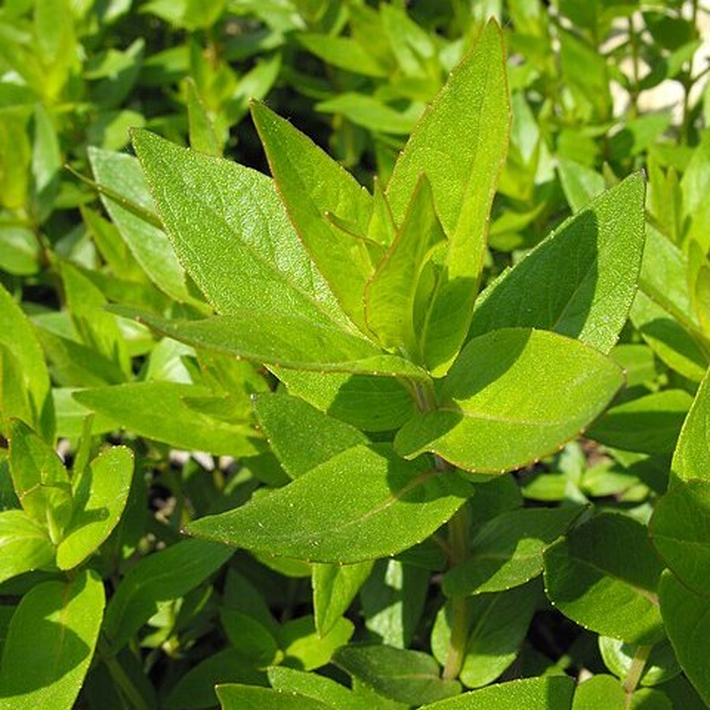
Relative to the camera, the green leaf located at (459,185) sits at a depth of 33 centimeters.
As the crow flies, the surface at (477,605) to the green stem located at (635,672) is 6 centimeters.
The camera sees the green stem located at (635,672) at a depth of 37 centimeters.
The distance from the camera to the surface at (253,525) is 31 centimeters.
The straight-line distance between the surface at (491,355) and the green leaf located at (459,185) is 3 centimeters.
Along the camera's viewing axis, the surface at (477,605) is 41 centimeters out.
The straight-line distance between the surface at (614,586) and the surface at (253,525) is 9 centimeters.
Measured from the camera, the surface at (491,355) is 32 centimeters away.
